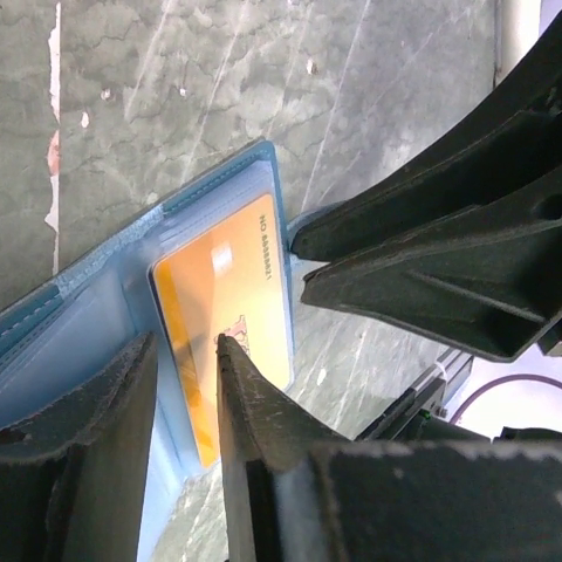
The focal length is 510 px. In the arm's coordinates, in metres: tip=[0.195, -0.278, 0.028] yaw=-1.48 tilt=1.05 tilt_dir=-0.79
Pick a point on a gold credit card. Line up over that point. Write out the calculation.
Gold credit card: at (220, 278)
Going straight down, the gripper lands at: (176, 340)
Gap right in the image ≈ 0.018 m
Gap up in the image ≈ 0.015 m
Image right, in the arm's axes = (cos(yaw), sin(yaw)) = (cos(-1.48), sin(-1.48)) = (0.091, -0.996)
Image up, in the arm's axes = (-sin(yaw), cos(yaw)) = (0.996, 0.091)
Move = gap right × image right + gap up × image up = 0.018 × (0.091, -0.996) + 0.015 × (0.996, 0.091) = (0.017, -0.017) m
New position = tip + move = (0.195, -0.278) + (0.017, -0.017) = (0.212, -0.295) m
Distance to move = √(0.017² + (-0.017)²) = 0.024 m
Already lined up (within 0.02 m)? 0.024 ≥ 0.02, so no
